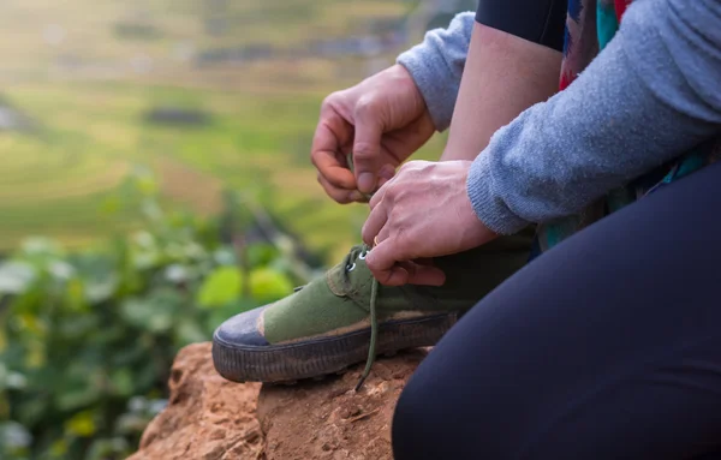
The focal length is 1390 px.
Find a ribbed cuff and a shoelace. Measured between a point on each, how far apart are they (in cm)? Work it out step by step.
Ribbed cuff: pixel (490, 198), depth ≈ 98.0 cm
Shoelace: pixel (373, 300), depth ≈ 114.2 cm
Difference across the image ≈ 11.5 cm
Depth difference = 114.2 - 98.0 = 16.2 cm
Total distance = √(difference across the image² + depth difference²) = √(11.5² + 16.2²) = 19.9 cm
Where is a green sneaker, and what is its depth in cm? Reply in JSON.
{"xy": [357, 316], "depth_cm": 116.0}
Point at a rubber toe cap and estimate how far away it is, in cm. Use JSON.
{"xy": [243, 329], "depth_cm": 117.5}
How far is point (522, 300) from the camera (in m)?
0.91
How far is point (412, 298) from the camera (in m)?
1.17
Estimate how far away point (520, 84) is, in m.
1.11
